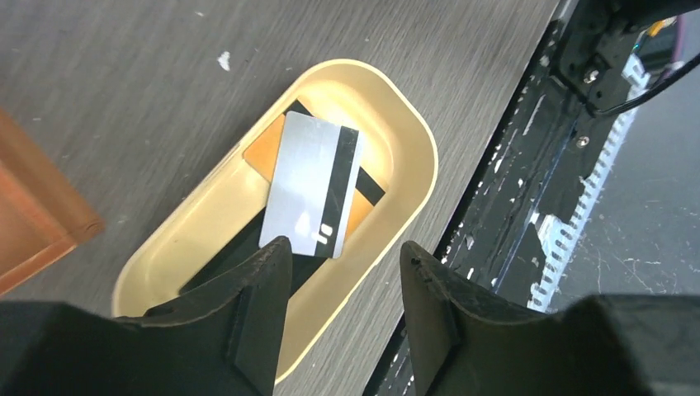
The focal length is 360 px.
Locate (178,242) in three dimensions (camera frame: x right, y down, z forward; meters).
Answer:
(-0.098, 0.024, 0.203)

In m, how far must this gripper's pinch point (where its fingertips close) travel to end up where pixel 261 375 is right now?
0.06

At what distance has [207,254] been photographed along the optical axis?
20.9cm

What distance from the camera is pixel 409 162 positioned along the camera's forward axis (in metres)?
0.23

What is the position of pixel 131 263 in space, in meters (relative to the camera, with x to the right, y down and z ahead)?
(-0.102, 0.029, 0.165)

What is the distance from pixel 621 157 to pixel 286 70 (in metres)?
0.32

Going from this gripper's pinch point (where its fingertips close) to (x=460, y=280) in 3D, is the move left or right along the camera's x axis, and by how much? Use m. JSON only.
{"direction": "right", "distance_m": 0.032}

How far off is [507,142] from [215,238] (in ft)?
0.76

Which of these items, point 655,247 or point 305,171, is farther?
point 655,247

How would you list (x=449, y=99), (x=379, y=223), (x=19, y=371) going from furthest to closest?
(x=449, y=99)
(x=379, y=223)
(x=19, y=371)

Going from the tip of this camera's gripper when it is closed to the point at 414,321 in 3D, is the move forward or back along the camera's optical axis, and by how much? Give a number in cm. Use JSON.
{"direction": "back", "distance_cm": 3.9}

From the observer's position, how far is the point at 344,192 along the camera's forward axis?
0.767 feet

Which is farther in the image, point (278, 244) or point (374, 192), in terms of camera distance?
point (374, 192)

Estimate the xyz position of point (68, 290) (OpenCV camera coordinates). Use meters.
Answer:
(-0.151, 0.049, 0.190)

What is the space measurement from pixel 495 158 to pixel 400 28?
4.91 inches

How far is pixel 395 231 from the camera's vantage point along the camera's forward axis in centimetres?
22.0

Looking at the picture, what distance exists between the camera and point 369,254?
225 mm

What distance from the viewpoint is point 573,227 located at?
0.32m

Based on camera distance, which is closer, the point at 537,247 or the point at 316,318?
the point at 316,318

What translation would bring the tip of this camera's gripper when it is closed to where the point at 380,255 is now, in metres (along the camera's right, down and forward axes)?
(0.020, 0.014, 0.057)

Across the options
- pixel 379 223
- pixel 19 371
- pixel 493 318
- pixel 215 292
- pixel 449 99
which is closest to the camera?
pixel 19 371

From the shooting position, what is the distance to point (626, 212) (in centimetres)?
34.6

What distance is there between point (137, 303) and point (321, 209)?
0.11m

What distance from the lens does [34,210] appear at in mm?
141

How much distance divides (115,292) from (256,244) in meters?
0.08

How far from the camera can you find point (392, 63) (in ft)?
0.80

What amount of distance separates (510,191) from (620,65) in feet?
0.51
